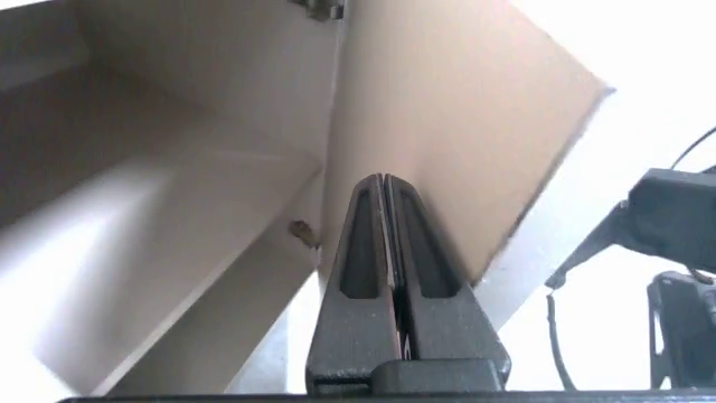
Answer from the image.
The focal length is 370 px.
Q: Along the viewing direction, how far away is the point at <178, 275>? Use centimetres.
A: ~37.8 centimetres.
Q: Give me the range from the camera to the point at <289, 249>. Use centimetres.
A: ~67.2 centimetres.
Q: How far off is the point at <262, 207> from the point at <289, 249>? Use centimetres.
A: ~23.4 centimetres.
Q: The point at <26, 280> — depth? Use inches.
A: ~13.9 inches.
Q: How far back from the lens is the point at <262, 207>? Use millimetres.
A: ~450 millimetres.
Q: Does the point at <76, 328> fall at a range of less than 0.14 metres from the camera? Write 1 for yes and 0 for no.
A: 0
